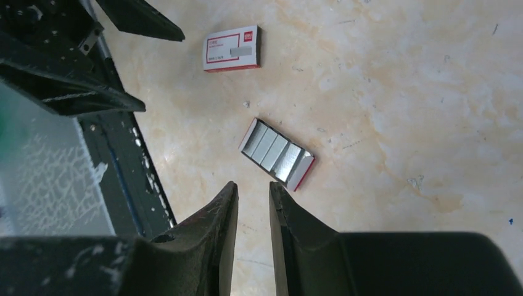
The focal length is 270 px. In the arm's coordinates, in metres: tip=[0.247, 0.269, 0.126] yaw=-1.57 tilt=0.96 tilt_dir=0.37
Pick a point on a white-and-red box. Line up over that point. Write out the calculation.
White-and-red box: pixel (231, 46)
Spot straight below the gripper: (312, 171)
Gap right in the picture ≈ -0.081 m
Gap up in the picture ≈ 0.126 m
Picture right, in the arm's axes = (cos(yaw), sin(yaw)) = (cos(-1.57), sin(-1.57)) = (0.001, -1.000)
Picture up, in the arm's axes = (-sin(yaw), cos(yaw)) = (1.000, 0.001)
Move = gap right × picture right + gap up × picture up = -0.081 × (0.001, -1.000) + 0.126 × (1.000, 0.001) = (0.126, 0.081) m
New position = tip + move = (0.247, 0.269) + (0.126, 0.081) = (0.373, 0.350) m
Distance to move = √(0.126² + 0.081²) = 0.150 m
Lined up before the move (within 0.02 m)? 0.150 ≥ 0.02, so no
